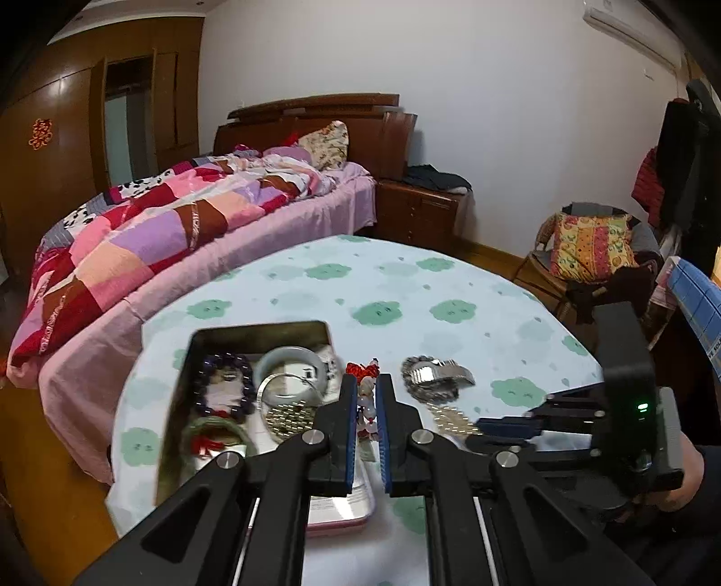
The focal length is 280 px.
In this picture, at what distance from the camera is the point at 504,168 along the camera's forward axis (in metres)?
1.48

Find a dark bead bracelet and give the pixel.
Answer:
(224,383)

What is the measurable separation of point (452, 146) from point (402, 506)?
1.96 meters

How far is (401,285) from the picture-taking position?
41.1cm

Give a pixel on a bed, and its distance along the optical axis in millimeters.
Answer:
(189,226), 766 millimeters

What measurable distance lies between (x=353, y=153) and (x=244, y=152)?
90.4 cm

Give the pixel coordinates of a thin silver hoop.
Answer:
(293,390)

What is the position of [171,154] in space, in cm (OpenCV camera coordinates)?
(-220.3, -178.8, 223.0)

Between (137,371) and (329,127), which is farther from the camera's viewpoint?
(329,127)

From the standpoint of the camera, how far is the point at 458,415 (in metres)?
0.24

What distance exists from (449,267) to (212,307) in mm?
378

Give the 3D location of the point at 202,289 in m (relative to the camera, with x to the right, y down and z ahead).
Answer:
(-0.247, -0.032, 0.373)

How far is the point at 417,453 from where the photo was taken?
7.4 cm

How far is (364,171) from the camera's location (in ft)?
5.42

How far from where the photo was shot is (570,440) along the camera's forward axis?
203mm

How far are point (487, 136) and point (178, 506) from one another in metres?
2.01

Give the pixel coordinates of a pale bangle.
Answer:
[289, 354]

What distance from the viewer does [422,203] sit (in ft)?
4.99

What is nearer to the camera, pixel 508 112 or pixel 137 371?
pixel 137 371

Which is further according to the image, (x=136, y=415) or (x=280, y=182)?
(x=280, y=182)

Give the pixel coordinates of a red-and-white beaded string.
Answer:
(366,397)

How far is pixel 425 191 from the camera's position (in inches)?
59.42
